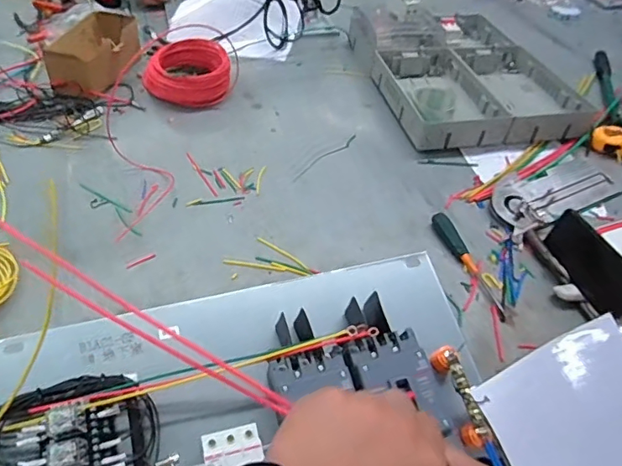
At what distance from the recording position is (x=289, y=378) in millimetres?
496

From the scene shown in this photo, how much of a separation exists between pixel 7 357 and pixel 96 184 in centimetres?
36.7

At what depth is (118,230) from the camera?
2.422 ft

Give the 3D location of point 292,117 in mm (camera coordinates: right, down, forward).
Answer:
(-39, -231, 987)

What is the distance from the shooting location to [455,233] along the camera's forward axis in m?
0.755

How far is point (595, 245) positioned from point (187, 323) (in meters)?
0.550

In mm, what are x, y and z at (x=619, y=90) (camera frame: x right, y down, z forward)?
(678, -314, 1134)

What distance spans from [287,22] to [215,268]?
2.475 ft

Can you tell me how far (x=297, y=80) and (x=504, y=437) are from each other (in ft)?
2.572

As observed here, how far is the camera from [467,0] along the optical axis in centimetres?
148.9

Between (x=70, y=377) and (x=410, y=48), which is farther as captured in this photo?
(x=410, y=48)

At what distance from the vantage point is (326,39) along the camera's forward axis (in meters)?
1.238

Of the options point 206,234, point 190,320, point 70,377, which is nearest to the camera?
point 70,377

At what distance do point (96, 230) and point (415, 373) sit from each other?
1.675ft

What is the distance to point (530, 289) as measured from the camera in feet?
2.349

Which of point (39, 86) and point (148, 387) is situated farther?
point (39, 86)

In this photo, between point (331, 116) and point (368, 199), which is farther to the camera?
point (331, 116)

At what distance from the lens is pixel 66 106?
3.048ft

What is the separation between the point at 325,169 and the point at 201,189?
0.725 feet

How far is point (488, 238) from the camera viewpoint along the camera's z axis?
784 mm

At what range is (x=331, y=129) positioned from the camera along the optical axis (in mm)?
967

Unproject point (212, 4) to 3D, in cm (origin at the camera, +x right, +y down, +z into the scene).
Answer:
(-23.3, -53.8, 114.6)

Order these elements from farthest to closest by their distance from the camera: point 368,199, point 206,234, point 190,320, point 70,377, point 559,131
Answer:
point 559,131, point 368,199, point 206,234, point 190,320, point 70,377
